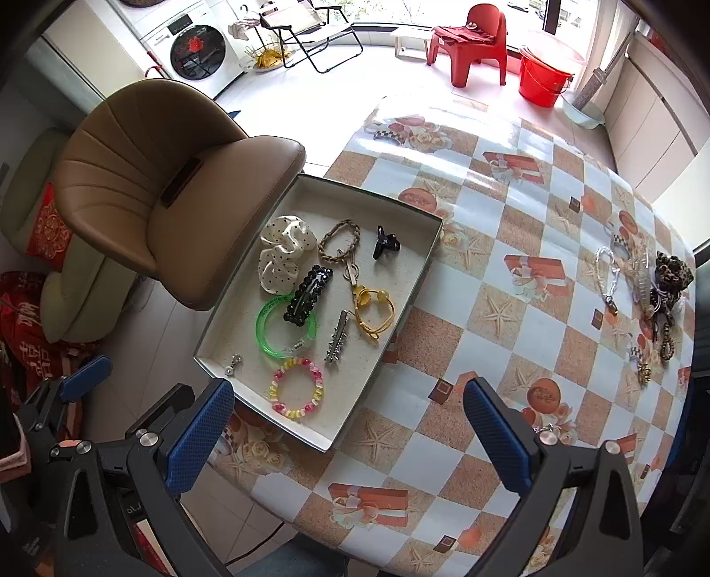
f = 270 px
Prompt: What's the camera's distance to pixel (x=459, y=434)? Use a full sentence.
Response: The camera sees pixel (x=459, y=434) at a depth of 26.4 cm.

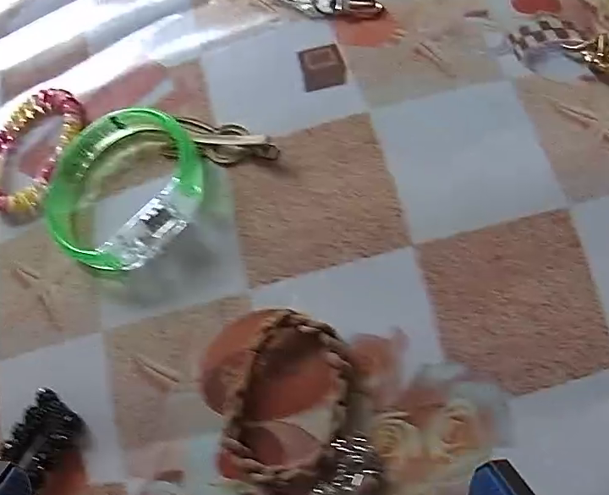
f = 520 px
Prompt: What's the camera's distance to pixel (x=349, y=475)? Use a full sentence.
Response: The camera sees pixel (x=349, y=475) at a depth of 16.9 cm.

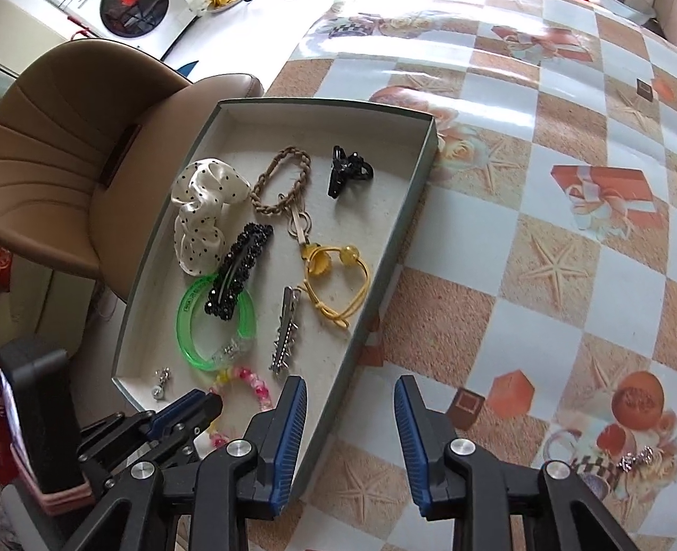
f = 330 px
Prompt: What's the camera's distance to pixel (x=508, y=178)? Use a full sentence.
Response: The camera sees pixel (x=508, y=178) at a depth of 20.8 cm.

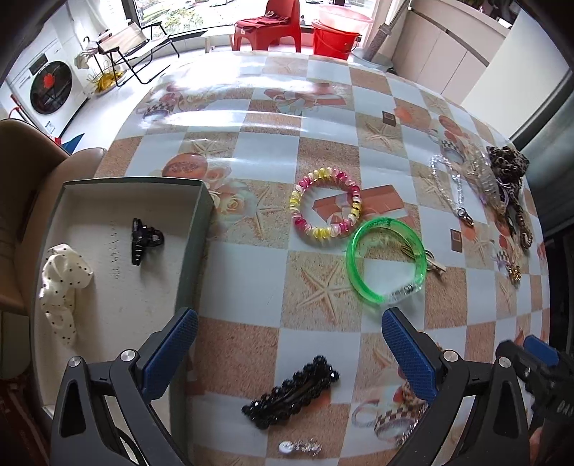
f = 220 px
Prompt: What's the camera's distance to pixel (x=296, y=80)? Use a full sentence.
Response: The camera sees pixel (x=296, y=80) at a depth of 24.9 cm.

